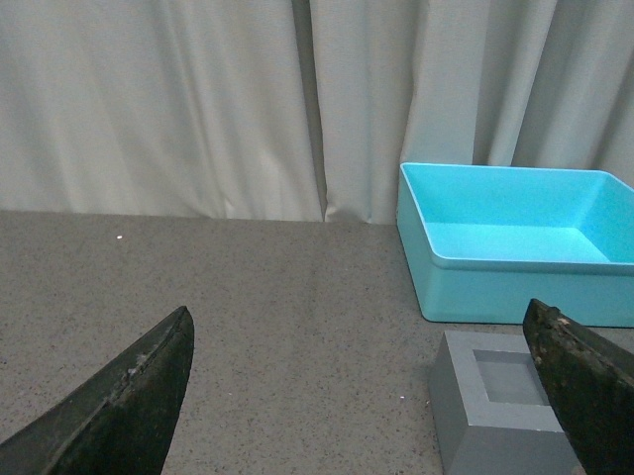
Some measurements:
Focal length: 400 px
1. the surface at 389,184 vs the surface at 150,315, which is further away
Return JSON.
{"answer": "surface at 389,184"}
2. Give me the range from the camera to the surface at 239,380. [cm] Return JSON.
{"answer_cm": 39.7}
3. What's the camera's distance to the surface at 320,289, in cm? Return JSON.
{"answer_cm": 51.7}
4. I'd like the distance from the camera to the surface at 303,441. [cm] Return JSON.
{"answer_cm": 34.6}
5. Depth of the surface at 416,388 from the viewer, in cm? Return JSON.
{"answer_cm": 39.4}
